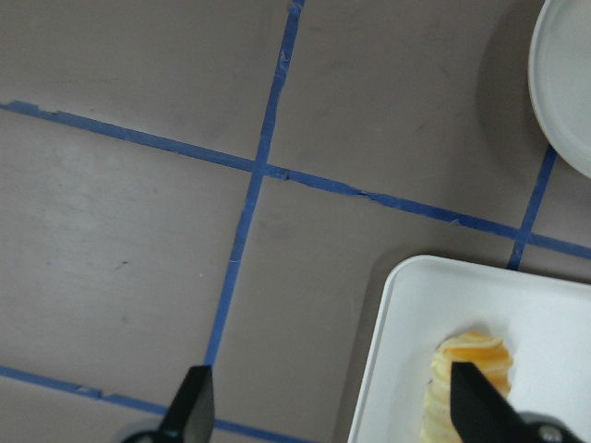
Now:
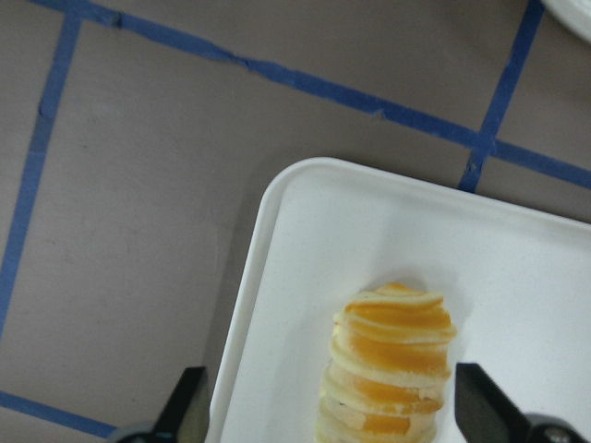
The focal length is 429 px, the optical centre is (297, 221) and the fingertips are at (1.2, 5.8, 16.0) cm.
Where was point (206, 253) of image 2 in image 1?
[345, 317]
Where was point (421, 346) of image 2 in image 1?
[494, 372]
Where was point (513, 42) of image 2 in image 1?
[539, 172]
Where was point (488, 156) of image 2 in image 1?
[526, 244]
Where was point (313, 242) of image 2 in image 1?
[416, 307]
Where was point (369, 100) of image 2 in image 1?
[449, 213]
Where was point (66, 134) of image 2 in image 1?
[254, 247]
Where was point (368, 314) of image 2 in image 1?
[459, 354]
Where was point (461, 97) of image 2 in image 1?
[507, 208]
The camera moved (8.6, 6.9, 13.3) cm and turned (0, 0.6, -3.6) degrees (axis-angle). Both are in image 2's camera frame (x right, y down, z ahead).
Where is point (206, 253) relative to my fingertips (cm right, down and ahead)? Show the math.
In image 1: (345, 317)
Lens distortion: small
With the camera's turn undone = (345, 317) rotated by (0, -0.6, 3.6) degrees = (334, 320)
Disparity in x = 334 − 206 = 128 px
Pixels from centre = 334 − 297 = 37 px
Depth = (focal length × move right − pixels from centre × move ahead) / disparity = (429 × 8.6 − 37 × 13.3) / 128 = (3689.4 − 492.1) / 128 = 3197.3 / 128 = 25.0 cm
Right of the camera = (x − centre x) × depth / focal length = (206 − 297) × 25.0 / 429 = -5.3 cm
Down from the camera = (y − centre y) × depth / focal length = (253 − 221) × 25.0 / 429 = 1.9 cm
From the fingertips = (right, down, depth) − fingertips = (-5.3, 1.9, 25.0) − (1.2, 5.8, 16.0) = (-6.5, -3.9, 9.0) cm
Would closing now pinch that exact spot? no
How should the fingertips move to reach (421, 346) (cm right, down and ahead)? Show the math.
In image 1: (494, 372)
Lens distortion: small
With the camera's turn undone = (494, 372) rotated by (0, -0.6, 3.6) degrees = (479, 383)
Disparity in x = 479 − 421 = 58 px
Pixels from centre = 479 − 297 = 182 px
Depth = (focal length × move right − pixels from centre × move ahead) / disparity = (429 × 8.6 − 182 × 13.3) / 58 = (3689.4 − 2420.6) / 58 = 1268.8 / 58 = 21.9 cm
Right of the camera = (x − centre x) × depth / focal length = (421 − 297) × 21.9 / 429 = 6.3 cm
Down from the camera = (y − centre y) × depth / focal length = (346 − 221) × 21.9 / 429 = 6.4 cm
From the fingertips = (right, down, depth) − fingertips = (6.3, 6.4, 21.9) − (1.2, 5.8, 16.0) = (5.1, 0.6, 5.9) cm
Would closing now pinch that exact spot? no
